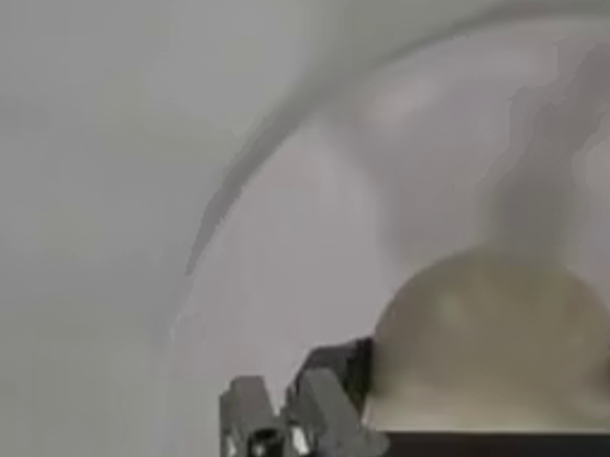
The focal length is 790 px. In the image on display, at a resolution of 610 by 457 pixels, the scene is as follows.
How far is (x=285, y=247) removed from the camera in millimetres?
312

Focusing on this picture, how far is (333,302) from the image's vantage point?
0.316 metres

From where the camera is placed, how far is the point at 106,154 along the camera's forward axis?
0.330 meters

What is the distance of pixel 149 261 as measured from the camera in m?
0.328

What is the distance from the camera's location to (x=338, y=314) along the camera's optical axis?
0.316 metres

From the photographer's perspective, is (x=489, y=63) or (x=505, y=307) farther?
(x=489, y=63)

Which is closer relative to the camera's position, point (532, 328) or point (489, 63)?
point (532, 328)

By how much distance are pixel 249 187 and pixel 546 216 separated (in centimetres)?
11.7

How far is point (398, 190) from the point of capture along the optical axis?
0.309m

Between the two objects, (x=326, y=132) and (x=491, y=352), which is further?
(x=326, y=132)

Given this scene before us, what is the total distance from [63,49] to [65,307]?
0.335 ft

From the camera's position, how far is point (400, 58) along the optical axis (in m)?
0.315

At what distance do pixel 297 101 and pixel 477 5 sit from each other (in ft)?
0.272

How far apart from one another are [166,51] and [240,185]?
6.1 cm

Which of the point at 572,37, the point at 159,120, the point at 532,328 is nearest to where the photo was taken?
the point at 532,328

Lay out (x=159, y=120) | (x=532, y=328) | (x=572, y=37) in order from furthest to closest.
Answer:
(x=159, y=120) → (x=572, y=37) → (x=532, y=328)

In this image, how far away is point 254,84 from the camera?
0.322m

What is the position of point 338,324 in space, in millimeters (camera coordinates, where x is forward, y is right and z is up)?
(316, 15, -37)

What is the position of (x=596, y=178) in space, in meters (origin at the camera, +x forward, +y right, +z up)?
(0.300, 0.117, 0.020)

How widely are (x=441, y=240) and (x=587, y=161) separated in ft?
0.219

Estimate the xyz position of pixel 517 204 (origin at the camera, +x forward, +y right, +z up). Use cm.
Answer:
(30.6, 8.5, 0.9)

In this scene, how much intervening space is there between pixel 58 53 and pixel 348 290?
5.86 inches

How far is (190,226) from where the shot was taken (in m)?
0.326
